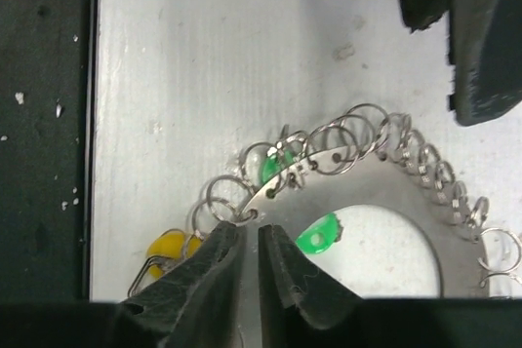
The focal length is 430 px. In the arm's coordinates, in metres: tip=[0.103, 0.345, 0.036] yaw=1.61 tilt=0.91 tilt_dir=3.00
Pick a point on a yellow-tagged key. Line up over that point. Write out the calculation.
Yellow-tagged key: pixel (167, 248)
Going straight down, the gripper lands at: (232, 223)
Offset right in the picture ≈ -0.027 m
Offset up in the picture ≈ -0.010 m
Picture right, in the arm's axes = (cos(yaw), sin(yaw)) = (cos(1.61), sin(1.61)) = (-0.039, 0.999)
Picture up, in the arm's axes = (-sin(yaw), cos(yaw)) = (-0.999, -0.039)
Move = offset right * picture right + offset up * picture up = -0.027 * (-0.039, 0.999) + (-0.010) * (-0.999, -0.039) = (0.011, -0.027) m
Target = tip + move = (0.103, 0.345) + (0.011, -0.027) = (0.114, 0.318) m
Distance to move = sqrt(0.011^2 + (-0.027)^2) = 0.029 m
Already lined up (within 0.02 m)? 0.029 >= 0.02, so no
